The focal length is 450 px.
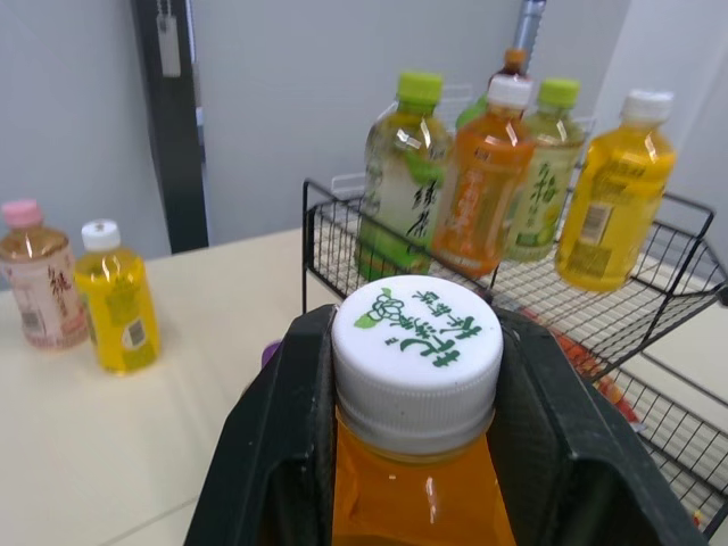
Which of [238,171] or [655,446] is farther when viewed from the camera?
[238,171]

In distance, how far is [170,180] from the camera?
0.752m

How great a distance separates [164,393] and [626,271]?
0.434 meters

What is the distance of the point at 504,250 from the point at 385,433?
335mm

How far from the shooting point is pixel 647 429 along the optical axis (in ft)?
1.497

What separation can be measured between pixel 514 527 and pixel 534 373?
0.082ft

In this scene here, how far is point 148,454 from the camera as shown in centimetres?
37.9

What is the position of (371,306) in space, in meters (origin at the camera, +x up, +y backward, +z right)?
(-0.007, -0.088, 0.001)

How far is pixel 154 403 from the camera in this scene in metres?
0.424

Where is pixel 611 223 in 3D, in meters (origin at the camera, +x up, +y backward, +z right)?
(0.038, -0.341, 0.189)

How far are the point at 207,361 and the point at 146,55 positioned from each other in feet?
1.538

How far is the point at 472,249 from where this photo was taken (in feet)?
1.177

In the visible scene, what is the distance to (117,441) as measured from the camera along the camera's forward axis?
385mm

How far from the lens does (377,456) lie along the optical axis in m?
0.080

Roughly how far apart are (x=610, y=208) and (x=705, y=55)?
824mm

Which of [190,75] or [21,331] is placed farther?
[190,75]

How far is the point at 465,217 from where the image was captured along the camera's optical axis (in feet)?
1.138

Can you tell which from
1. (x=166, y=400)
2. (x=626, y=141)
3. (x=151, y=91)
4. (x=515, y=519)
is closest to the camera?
(x=515, y=519)

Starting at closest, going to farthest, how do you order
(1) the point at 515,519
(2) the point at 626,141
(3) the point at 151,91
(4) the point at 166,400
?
(1) the point at 515,519 < (2) the point at 626,141 < (4) the point at 166,400 < (3) the point at 151,91

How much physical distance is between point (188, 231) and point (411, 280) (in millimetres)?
789

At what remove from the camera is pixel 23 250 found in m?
0.413

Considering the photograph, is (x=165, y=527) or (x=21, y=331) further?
(x=21, y=331)

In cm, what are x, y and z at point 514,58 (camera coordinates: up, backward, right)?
(16.7, -34.6, 11.7)
